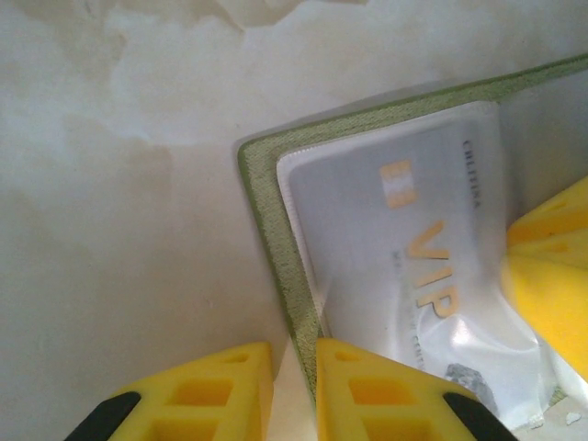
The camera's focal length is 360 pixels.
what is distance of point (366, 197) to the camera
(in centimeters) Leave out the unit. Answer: 9.7
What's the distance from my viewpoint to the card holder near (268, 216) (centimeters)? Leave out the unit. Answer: 9.1
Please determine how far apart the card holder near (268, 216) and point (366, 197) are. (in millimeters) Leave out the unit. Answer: 27
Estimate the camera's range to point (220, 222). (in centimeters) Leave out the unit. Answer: 8.8
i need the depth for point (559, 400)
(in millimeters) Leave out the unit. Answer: 121
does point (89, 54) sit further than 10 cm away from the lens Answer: no
